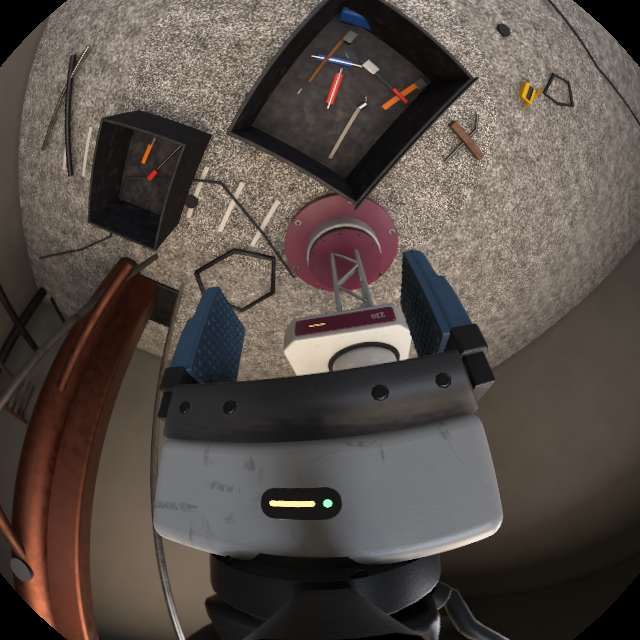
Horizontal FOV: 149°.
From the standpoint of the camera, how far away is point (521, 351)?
2.068 metres

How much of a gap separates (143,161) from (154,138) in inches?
4.92

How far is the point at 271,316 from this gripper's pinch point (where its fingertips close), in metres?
1.457

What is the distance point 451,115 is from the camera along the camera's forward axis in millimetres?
672

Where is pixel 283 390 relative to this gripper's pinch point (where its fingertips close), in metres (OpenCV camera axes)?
(-0.007, 0.034, -0.064)

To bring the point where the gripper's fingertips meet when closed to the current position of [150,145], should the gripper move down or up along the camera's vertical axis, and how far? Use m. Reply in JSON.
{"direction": "up", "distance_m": 0.739}

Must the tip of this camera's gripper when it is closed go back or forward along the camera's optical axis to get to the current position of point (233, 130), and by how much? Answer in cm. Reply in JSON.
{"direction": "forward", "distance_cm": 41.4}

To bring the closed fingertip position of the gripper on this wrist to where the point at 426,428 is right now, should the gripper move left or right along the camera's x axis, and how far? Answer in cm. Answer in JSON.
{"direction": "right", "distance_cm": 2.9}

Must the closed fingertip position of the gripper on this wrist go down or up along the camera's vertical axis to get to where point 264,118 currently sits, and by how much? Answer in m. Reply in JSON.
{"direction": "up", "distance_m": 0.761}

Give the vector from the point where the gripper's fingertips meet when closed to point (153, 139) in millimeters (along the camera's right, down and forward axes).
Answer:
(-705, -754, 541)

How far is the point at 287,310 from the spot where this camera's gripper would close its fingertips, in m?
1.405

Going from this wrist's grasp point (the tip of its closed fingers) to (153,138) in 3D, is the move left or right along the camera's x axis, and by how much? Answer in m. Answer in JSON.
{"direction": "left", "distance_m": 0.704}

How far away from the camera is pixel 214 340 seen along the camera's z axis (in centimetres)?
11.0

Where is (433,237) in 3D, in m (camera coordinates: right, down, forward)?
(0.596, -0.433, 1.148)

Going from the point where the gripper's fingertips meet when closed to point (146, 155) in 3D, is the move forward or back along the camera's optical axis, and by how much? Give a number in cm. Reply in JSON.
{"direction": "forward", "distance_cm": 58.8}

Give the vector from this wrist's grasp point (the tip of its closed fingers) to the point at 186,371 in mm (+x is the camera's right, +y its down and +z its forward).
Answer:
(-51, 35, -42)

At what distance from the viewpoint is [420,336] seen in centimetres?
10.3

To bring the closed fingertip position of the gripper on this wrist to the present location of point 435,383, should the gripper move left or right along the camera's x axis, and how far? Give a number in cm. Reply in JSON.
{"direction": "right", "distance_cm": 3.4}
